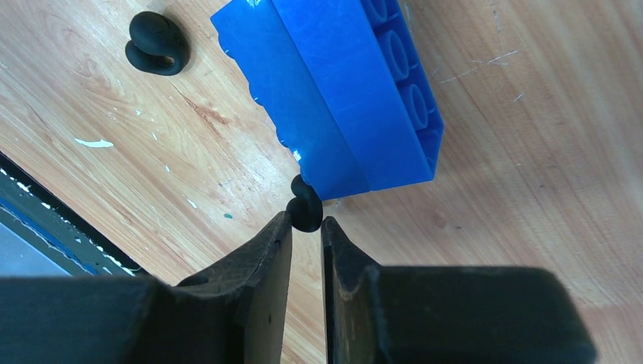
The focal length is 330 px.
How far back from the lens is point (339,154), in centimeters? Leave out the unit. 9.5
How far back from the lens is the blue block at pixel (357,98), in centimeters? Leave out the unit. 8.3
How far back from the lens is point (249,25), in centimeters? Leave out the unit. 8.2
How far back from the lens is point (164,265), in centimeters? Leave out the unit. 26.8
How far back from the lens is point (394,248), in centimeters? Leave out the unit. 15.7
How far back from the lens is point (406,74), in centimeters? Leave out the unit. 9.0
